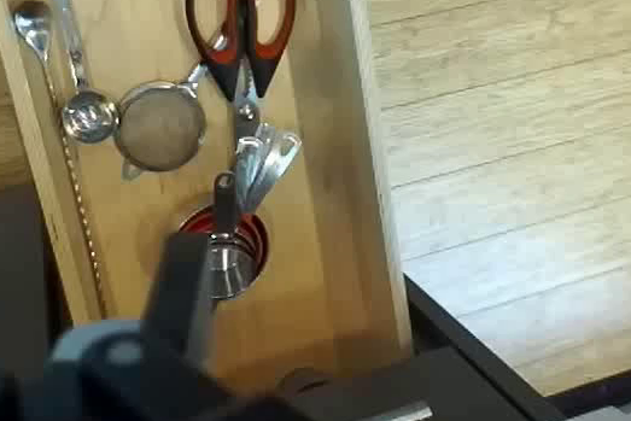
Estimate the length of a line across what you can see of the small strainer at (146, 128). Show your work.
Physical size ≈ 7.5 cm
Edges: (115, 137), (203, 112)
Size in pixels = √((203 - 115)² + (137 - 112)²) = 91 px
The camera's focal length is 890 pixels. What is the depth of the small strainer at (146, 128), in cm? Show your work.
Distance = focal length · physical size / size in pixels = 890 · 7.5 / 91 = 73.4 cm
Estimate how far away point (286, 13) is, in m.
0.755
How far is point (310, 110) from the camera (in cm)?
77.9
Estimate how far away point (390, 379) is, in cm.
80.8
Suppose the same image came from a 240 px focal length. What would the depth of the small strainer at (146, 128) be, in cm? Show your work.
Distance = focal length · physical size / size in pixels = 240 · 7.5 / 91 = 19.8 cm
